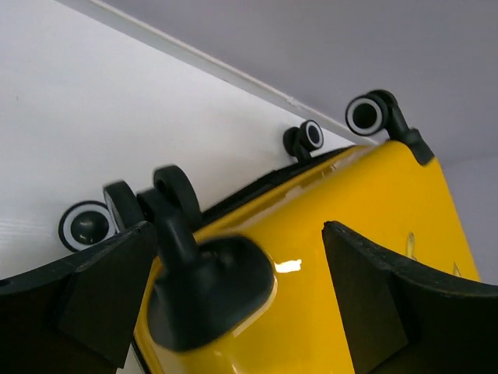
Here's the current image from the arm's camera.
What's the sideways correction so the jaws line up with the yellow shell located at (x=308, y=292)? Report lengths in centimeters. 5 cm right, more or less.
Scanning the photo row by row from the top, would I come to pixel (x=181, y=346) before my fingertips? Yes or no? No.
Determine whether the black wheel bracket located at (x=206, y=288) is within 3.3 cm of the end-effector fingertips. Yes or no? No.
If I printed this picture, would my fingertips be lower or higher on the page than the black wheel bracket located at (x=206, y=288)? In the picture, the fingertips appear higher than the black wheel bracket located at (x=206, y=288).
